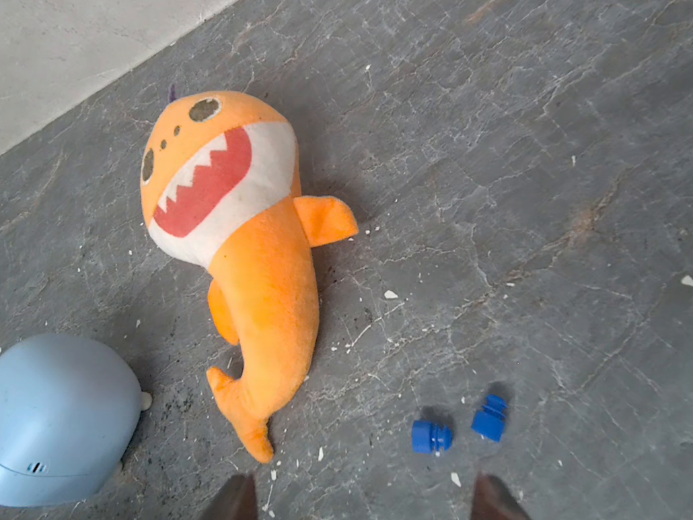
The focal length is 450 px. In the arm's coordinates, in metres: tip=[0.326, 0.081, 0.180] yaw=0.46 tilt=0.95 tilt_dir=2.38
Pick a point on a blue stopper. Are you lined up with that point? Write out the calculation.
Blue stopper: pixel (488, 422)
Going straight down, the gripper lands at: (508, 466)
Offset right in the image ≈ -0.007 m
Offset up in the image ≈ 0.019 m
Image right, in the arm's axes = (cos(yaw), sin(yaw)) = (cos(0.46), sin(0.46)) = (0.896, 0.444)
Image up, in the arm's axes = (-sin(yaw), cos(yaw)) = (-0.444, 0.896)
Move = offset right × image right + offset up × image up = -0.007 × (0.896, 0.444) + 0.019 × (-0.444, 0.896) = (-0.015, 0.014) m
New position = tip + move = (0.326, 0.081) + (-0.015, 0.014) = (0.311, 0.095) m
Distance to move = √((-0.015)² + 0.014²) = 0.021 m
Lined up (within 0.02 m)? 0.021 ≥ 0.02, so no
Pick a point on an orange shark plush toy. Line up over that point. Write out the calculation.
Orange shark plush toy: pixel (232, 217)
Going straight down, the gripper lands at: (508, 466)
Offset right in the image ≈ -0.134 m
Offset up in the image ≈ 0.126 m
Image right, in the arm's axes = (cos(yaw), sin(yaw)) = (cos(0.46), sin(0.46)) = (0.896, 0.444)
Image up, in the arm's axes = (-sin(yaw), cos(yaw)) = (-0.444, 0.896)
Move = offset right × image right + offset up × image up = -0.134 × (0.896, 0.444) + 0.126 × (-0.444, 0.896) = (-0.176, 0.053) m
New position = tip + move = (0.326, 0.081) + (-0.176, 0.053) = (0.150, 0.134) m
Distance to move = √((-0.176)² + 0.053²) = 0.184 m
Lined up before moving (within 0.02 m)? 0.184 ≥ 0.02, so no
